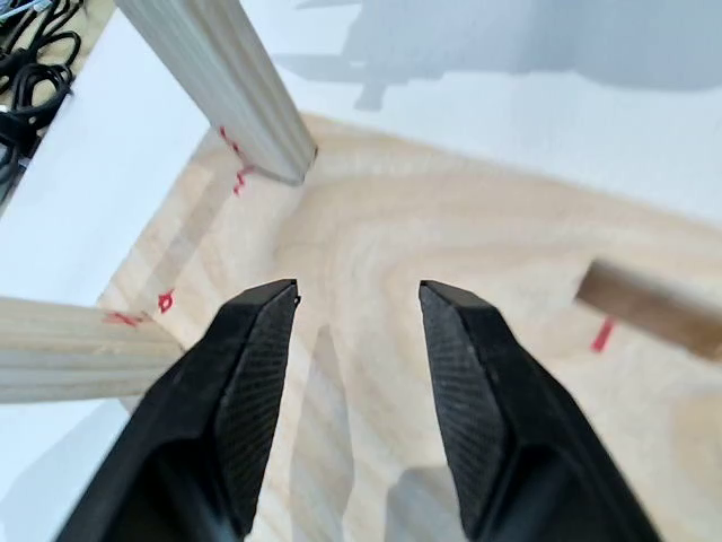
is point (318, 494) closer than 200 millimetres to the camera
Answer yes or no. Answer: Yes
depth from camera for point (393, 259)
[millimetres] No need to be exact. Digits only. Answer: 133
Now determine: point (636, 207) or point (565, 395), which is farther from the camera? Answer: point (636, 207)
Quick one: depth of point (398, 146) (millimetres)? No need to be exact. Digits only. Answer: 150
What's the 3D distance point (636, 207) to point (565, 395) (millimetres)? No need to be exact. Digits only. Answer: 86
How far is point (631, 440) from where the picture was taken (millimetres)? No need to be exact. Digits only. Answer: 93
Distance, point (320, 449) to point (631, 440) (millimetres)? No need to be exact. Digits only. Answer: 94
